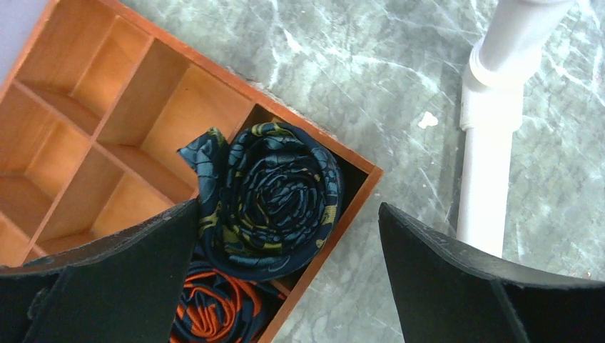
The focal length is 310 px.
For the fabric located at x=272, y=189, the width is 0.069 m.
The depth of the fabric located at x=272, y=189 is 0.163 m.
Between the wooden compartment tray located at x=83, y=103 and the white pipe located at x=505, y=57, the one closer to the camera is the white pipe.
